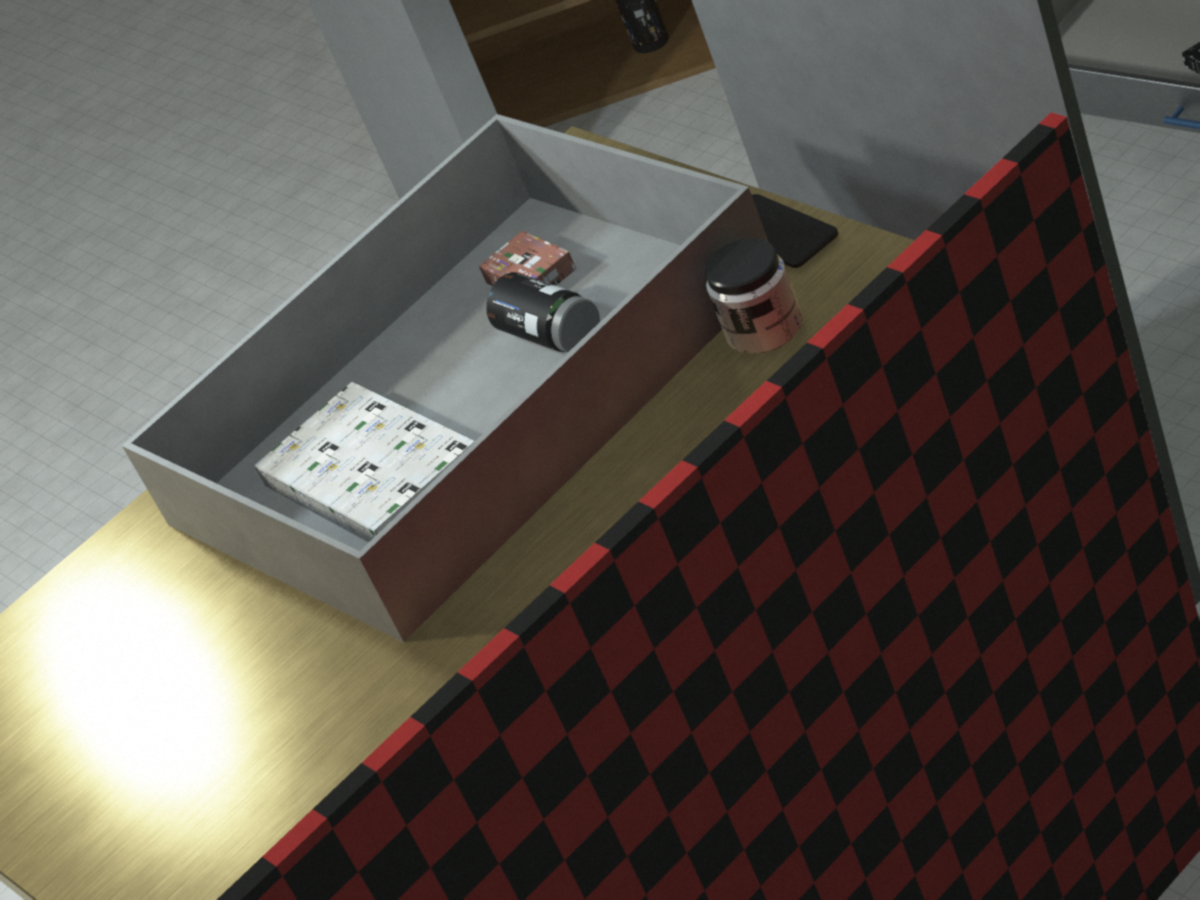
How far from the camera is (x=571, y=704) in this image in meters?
2.411

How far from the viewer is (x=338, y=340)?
309.2 cm

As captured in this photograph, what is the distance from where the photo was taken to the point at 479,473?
274.4cm

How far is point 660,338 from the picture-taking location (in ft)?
9.438

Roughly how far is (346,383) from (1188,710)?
1.021 metres

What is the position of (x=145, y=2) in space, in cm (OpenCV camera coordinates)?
(-93.9, -92.4, 567.7)

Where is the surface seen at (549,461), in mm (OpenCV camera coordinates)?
(-52, 12, 2811)

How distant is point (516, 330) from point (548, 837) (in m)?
0.731

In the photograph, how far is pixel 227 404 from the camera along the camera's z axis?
300.5 centimetres

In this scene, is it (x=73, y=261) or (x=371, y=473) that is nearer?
(x=371, y=473)

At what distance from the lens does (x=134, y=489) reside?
443.7 centimetres

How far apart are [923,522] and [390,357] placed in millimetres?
714

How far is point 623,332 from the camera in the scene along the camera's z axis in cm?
283.5

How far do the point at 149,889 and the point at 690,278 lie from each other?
84.1cm

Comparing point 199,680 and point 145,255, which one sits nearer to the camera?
point 199,680

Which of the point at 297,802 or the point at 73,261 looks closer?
the point at 297,802

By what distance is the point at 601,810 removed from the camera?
2.481 meters
